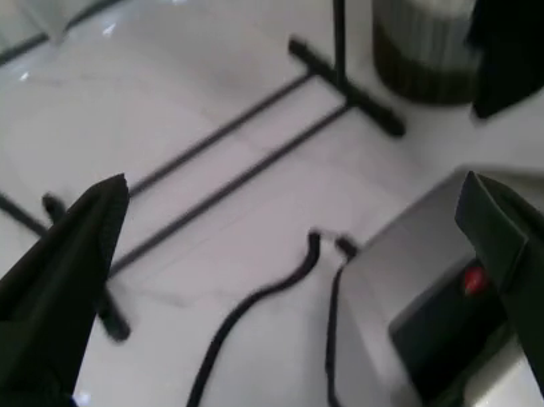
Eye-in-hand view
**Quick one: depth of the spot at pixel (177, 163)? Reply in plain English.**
Measured from the camera, the spot at pixel (177, 163) is 100.8cm away.

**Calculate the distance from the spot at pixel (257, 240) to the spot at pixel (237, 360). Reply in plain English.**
Between the spot at pixel (257, 240) and the spot at pixel (237, 360), the distance is 23.6cm.

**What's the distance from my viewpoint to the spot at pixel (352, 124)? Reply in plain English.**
The spot at pixel (352, 124) has a depth from the camera of 99.5cm.

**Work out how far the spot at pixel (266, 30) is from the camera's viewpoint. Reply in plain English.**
Seen from the camera, the spot at pixel (266, 30) lies at a depth of 120.4cm.

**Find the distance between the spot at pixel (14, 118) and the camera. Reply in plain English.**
In this image, the depth of the spot at pixel (14, 118) is roughly 117.4cm.

